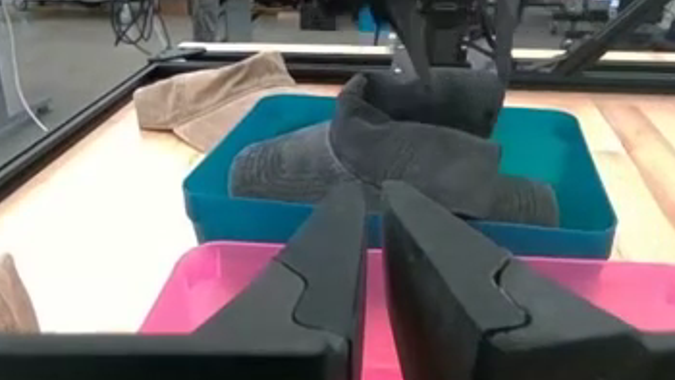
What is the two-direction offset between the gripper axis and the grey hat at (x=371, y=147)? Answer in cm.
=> 2.2 centimeters to the right; 10.0 centimeters down.
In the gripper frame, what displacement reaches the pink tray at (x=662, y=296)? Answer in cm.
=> 15.3 centimeters to the right; 13.0 centimeters down; 15.0 centimeters forward.
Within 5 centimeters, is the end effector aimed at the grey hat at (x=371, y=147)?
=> Nope.
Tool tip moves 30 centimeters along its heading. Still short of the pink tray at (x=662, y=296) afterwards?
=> Nope.
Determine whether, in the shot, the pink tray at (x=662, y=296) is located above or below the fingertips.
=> Below.
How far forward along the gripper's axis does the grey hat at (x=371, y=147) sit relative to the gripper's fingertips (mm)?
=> About 258 millimeters.
